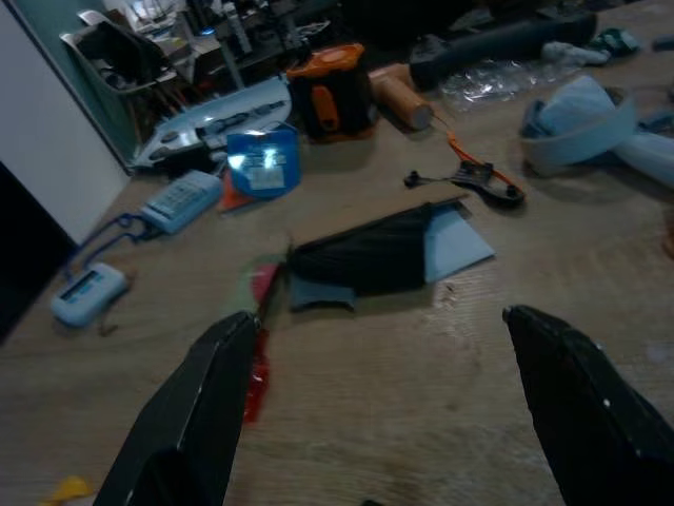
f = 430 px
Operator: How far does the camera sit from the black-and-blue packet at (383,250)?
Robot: 0.288 metres from the camera.
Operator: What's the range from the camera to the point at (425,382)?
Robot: Roughly 0.242 metres from the viewpoint.
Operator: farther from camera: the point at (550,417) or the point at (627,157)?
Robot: The point at (627,157), it's more distant.
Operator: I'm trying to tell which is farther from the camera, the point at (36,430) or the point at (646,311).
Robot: The point at (36,430) is deeper.
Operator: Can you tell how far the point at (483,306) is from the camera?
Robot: The camera is 0.268 metres from the point at (483,306).
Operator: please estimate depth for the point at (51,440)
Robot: It's about 0.284 metres away.
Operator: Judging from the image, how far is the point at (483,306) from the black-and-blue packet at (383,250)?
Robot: It comes to 0.073 metres.
